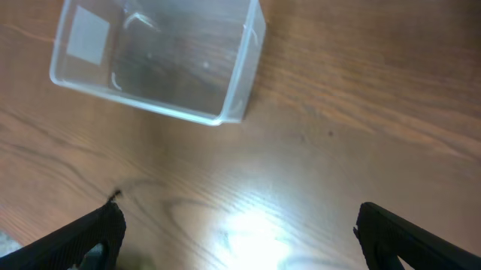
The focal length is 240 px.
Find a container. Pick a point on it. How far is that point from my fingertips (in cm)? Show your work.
Where the fingertips would meet: pixel (237, 223), depth ≈ 9.5 cm
Container: pixel (161, 55), depth ≈ 44.2 cm
Forward = object depth - fingertip depth = 44.2 - 9.5 = 34.7 cm
Right of the fingertips ≈ -14.0 cm
Down from the fingertips ≈ -17.7 cm
Distance = √(forward² + right² + down²) = √(34.7² + (-14.0)² + (-17.7)²) = 41.4 cm
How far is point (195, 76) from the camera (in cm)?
41.6
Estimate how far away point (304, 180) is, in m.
0.35
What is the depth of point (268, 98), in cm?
37.2
